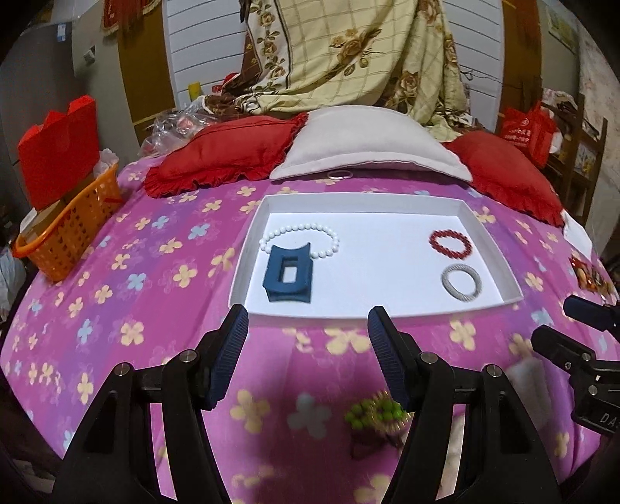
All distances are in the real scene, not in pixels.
distance between the point at (423, 381) and the point at (383, 328):
3 cm
viewer distance to the point at (125, 312):
25 cm
the point at (423, 381) camera distance:
7 cm
the point at (221, 134) distance from the point at (246, 147):
9 cm
proximity winner the point at (221, 134) vs the point at (383, 328):
the point at (383, 328)
depth to the point at (285, 147):
46 cm
closest between the point at (246, 147) and the point at (311, 98):
the point at (246, 147)
distance the point at (125, 312) to the point at (285, 147):
42 cm
